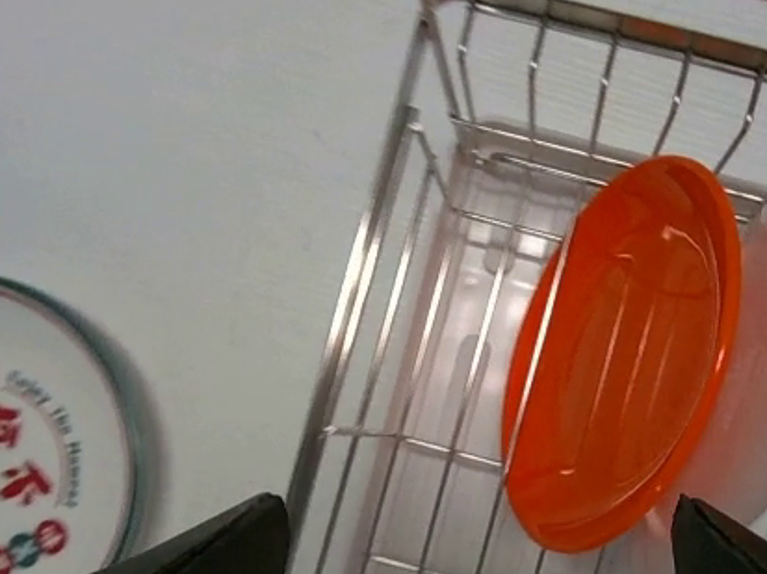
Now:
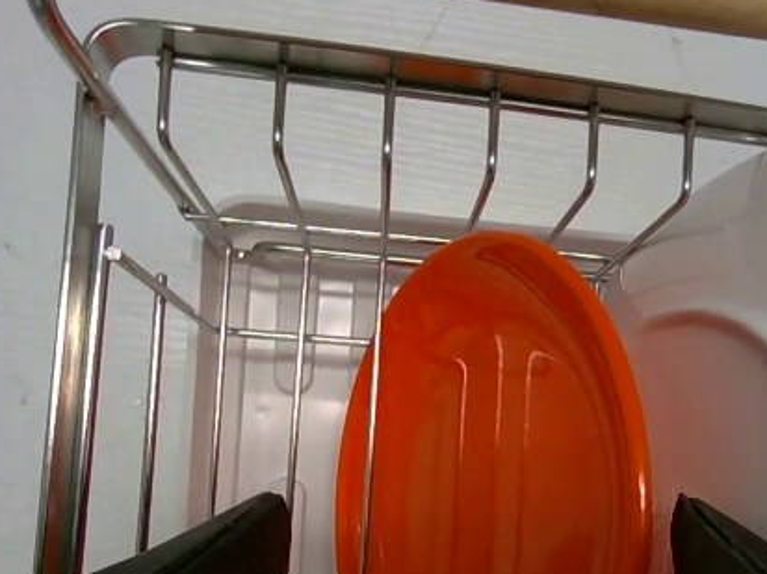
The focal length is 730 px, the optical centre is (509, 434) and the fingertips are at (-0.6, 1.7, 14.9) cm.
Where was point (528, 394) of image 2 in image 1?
[669, 290]
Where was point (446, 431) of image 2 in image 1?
[606, 312]
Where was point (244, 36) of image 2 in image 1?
out of view
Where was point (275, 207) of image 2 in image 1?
[515, 127]
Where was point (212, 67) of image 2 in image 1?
[499, 13]
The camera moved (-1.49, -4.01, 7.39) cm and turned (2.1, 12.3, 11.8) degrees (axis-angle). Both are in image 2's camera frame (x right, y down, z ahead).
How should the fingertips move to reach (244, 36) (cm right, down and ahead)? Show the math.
Same point in image 1: out of view, so can't triangulate
Estimated depth ≈ 15.7 cm
Right of the camera ≈ -5.8 cm
Down from the camera ≈ -8.7 cm
From the fingertips = (right, down, depth) - fingertips = (-5.8, -8.7, 15.7) - (-0.6, 1.7, 14.9) = (-5.2, -10.4, 0.8) cm
Would closing now pinch that exact spot? no
